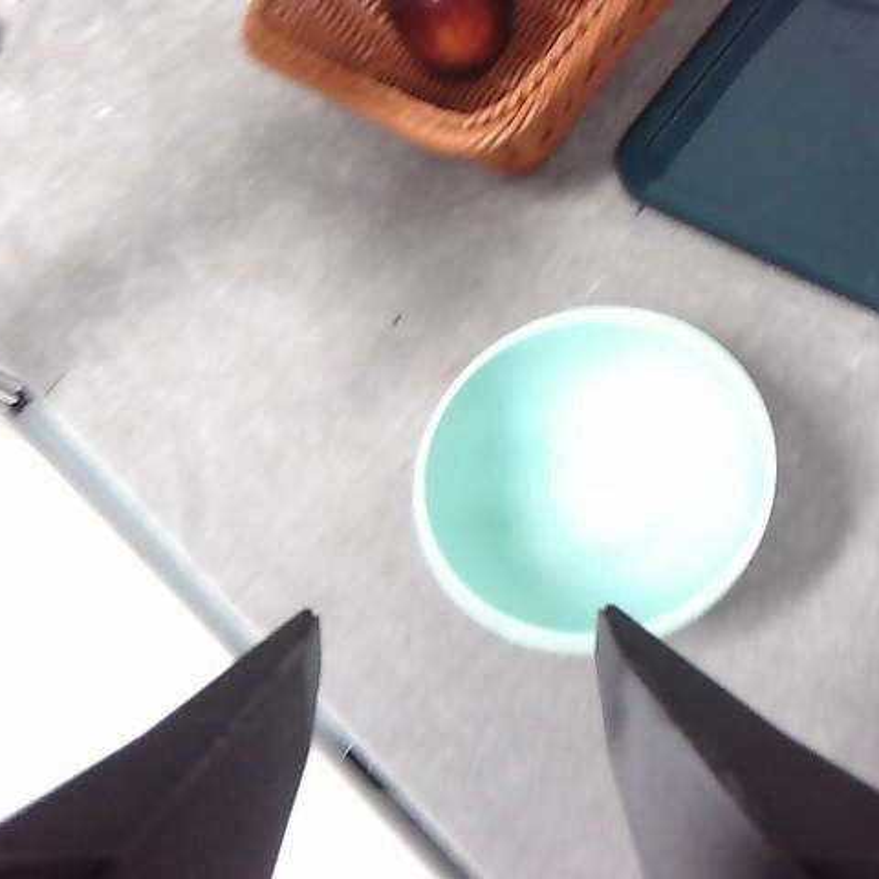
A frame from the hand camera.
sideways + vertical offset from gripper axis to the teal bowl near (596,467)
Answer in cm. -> Right by 5.7 centimetres, then down by 5.9 centimetres
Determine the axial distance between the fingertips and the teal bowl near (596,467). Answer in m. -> 0.200 metres
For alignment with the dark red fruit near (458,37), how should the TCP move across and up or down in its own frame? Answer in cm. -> Right by 0.2 centimetres, then up by 10.6 centimetres
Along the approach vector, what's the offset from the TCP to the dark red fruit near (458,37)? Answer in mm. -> 328 millimetres
